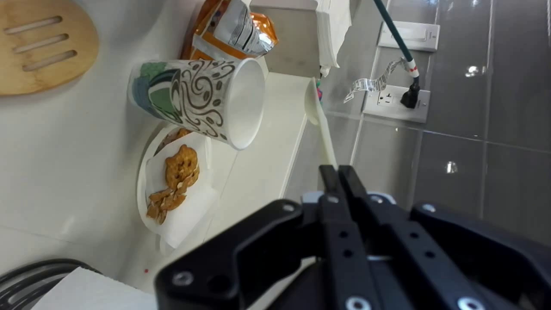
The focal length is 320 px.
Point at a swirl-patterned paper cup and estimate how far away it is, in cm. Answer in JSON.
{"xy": [199, 94], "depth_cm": 27.1}
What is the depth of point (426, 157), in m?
0.540
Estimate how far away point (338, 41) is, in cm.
58.8
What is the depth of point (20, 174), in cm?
22.5
